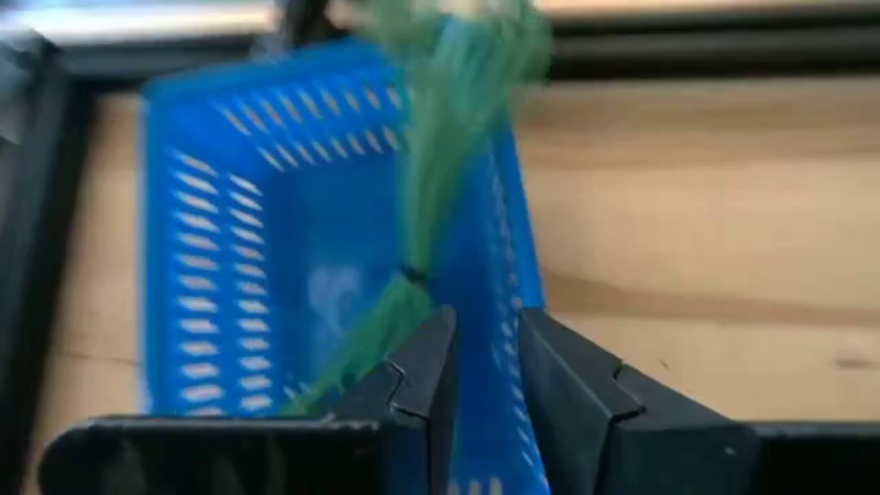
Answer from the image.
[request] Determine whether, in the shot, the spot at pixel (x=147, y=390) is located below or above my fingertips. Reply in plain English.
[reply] The spot at pixel (x=147, y=390) appears below the fingertips in the shot.
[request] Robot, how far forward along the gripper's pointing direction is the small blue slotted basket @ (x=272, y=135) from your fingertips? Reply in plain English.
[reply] Approx. 0.082 meters.
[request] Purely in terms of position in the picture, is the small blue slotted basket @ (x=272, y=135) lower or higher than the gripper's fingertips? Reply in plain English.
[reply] The small blue slotted basket @ (x=272, y=135) is higher in the picture.
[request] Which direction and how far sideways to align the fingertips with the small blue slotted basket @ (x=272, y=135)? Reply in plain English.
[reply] Close to 0.077 meters left.
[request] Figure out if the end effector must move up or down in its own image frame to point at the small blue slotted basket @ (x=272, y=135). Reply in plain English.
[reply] Should be up.
